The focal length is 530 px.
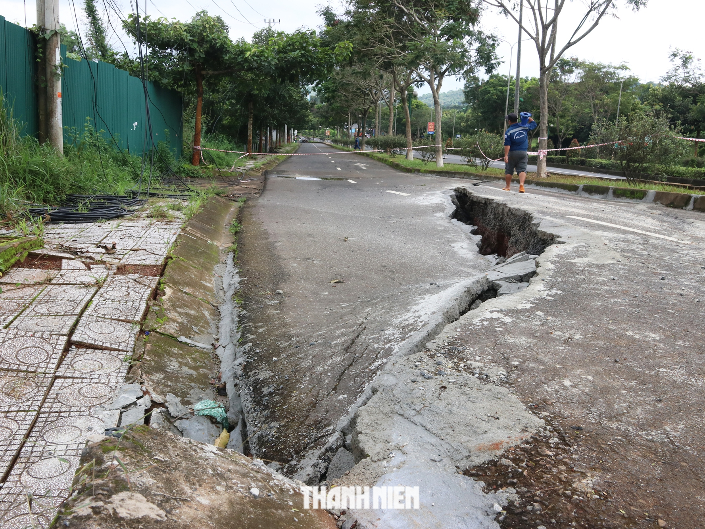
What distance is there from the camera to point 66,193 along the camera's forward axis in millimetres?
6372

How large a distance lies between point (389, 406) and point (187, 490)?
0.85m

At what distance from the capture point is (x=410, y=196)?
10407 millimetres

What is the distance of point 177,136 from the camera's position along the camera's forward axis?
1472 centimetres

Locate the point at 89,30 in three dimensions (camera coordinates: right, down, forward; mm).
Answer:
(-12718, -11285, 25930)

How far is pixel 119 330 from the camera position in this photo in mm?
3079

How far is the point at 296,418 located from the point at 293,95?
2463 centimetres

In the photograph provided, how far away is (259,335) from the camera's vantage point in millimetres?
3644

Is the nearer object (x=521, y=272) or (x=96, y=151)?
(x=521, y=272)

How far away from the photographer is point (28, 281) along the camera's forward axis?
3.57 m

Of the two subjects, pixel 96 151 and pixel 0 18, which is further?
pixel 96 151

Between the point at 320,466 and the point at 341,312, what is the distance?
6.18 ft

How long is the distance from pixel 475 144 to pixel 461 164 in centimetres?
573

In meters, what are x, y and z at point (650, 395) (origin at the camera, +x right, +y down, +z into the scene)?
(1.20, 0.53, 2.13)

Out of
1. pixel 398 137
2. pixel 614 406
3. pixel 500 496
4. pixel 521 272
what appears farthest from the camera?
pixel 398 137

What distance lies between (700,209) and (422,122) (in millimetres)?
70347

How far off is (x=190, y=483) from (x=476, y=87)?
4954cm

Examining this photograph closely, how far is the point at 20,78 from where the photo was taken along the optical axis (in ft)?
23.2

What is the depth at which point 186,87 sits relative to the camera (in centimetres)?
1418

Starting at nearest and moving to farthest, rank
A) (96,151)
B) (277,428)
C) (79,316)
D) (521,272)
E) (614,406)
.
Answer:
(614,406) < (277,428) < (79,316) < (521,272) < (96,151)

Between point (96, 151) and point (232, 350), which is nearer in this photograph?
point (232, 350)

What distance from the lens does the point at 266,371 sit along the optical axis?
123 inches

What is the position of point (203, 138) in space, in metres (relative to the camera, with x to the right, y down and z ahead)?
(-5.02, -4.23, 18.01)
